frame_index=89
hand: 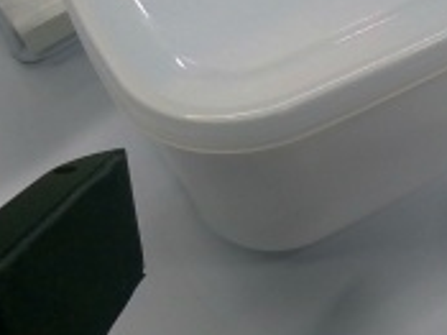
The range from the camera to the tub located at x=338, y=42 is 0.107 m.
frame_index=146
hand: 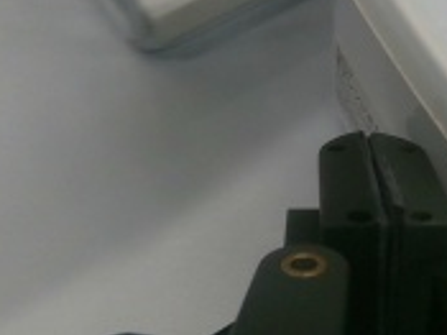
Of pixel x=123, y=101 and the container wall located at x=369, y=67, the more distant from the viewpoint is pixel x=123, y=101.
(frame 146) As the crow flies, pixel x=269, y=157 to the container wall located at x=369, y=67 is 0.041 m.
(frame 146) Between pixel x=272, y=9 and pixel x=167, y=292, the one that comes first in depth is pixel x=167, y=292.
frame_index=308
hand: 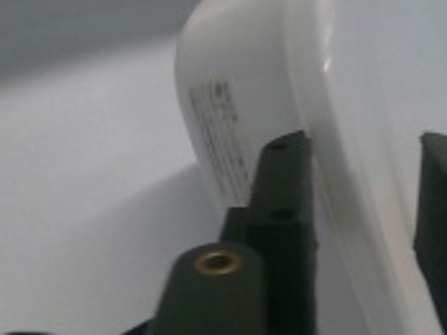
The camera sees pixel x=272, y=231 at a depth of 0.078 m.
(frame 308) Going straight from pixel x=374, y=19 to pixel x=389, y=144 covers 0.025 m.
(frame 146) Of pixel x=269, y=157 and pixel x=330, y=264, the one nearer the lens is pixel x=330, y=264.
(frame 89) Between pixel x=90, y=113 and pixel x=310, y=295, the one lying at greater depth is pixel x=90, y=113.
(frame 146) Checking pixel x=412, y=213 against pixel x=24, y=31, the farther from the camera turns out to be pixel x=24, y=31.
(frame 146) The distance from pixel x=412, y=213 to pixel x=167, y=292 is 0.067 m.
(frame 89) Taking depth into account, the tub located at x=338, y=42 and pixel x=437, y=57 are 0.020 m apart.
